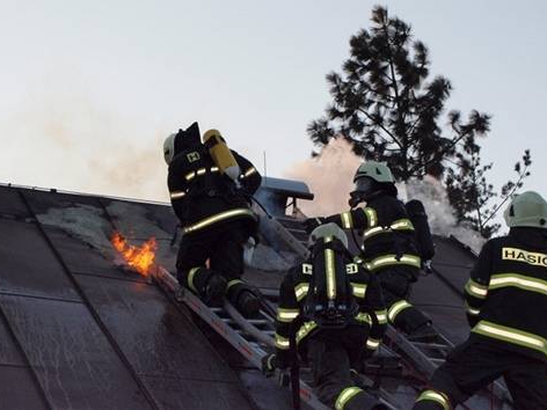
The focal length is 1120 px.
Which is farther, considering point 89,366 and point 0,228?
point 0,228

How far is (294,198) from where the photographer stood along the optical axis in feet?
43.7

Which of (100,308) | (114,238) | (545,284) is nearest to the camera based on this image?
(545,284)

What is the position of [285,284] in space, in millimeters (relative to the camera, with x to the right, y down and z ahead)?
(86, 559, 7908)

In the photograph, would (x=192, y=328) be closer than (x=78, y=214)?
Yes

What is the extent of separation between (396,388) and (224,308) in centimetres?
159

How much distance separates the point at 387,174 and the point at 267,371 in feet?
8.54

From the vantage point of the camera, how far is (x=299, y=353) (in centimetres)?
798

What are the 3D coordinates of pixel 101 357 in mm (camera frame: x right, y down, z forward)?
(-1266, 1121, 8244)

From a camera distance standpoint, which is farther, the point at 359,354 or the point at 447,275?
the point at 447,275

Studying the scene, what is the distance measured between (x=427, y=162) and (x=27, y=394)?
1645 centimetres

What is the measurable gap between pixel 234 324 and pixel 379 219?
1579mm

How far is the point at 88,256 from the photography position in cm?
1032

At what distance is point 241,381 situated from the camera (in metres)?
8.62

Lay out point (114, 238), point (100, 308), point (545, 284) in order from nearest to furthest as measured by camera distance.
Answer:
point (545, 284) < point (100, 308) < point (114, 238)

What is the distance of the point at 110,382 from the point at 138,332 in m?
1.10

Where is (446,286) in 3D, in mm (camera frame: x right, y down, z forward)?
(1905, 898, 12366)

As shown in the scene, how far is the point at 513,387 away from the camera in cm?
732

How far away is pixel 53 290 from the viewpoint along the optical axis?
30.3 feet

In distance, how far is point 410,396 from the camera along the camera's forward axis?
362 inches

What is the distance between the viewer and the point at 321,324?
24.9 ft

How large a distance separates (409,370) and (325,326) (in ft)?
6.06

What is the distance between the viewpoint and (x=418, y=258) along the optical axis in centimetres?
991
